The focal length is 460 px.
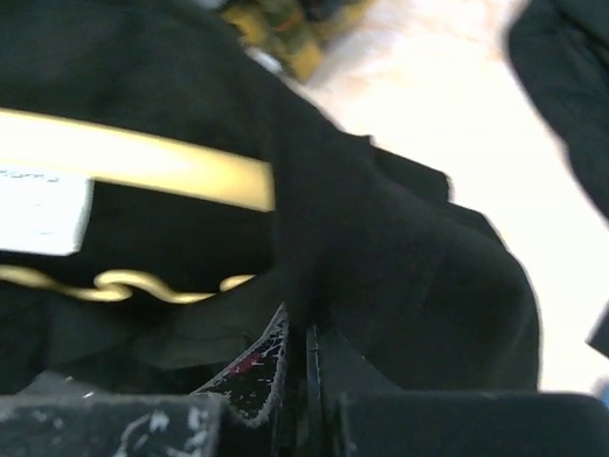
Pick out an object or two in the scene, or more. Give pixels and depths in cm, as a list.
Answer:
- white label (14, 207): 11.4 cm

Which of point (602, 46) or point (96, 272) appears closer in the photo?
point (96, 272)

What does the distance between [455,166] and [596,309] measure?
194 millimetres

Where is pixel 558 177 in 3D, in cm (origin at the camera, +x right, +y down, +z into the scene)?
(26.1, -5.3, 46.3)

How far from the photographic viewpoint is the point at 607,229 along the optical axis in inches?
17.51

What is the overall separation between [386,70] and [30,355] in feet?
1.48

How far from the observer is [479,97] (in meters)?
0.49

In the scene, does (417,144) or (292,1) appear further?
(417,144)

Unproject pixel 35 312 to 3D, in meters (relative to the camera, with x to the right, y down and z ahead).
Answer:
(-0.099, 0.031, 0.169)

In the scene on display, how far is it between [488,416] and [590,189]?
0.50 meters

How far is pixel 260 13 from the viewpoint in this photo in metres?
0.50

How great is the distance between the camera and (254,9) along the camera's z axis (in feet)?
1.65

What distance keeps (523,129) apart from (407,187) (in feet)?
0.49

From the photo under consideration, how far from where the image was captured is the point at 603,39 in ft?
1.46

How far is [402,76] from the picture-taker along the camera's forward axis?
0.51 meters

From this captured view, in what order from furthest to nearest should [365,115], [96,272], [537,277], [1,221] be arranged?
1. [365,115]
2. [537,277]
3. [96,272]
4. [1,221]

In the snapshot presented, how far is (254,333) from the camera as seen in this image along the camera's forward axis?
0.16m

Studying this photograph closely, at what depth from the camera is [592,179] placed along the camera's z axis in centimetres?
44.4
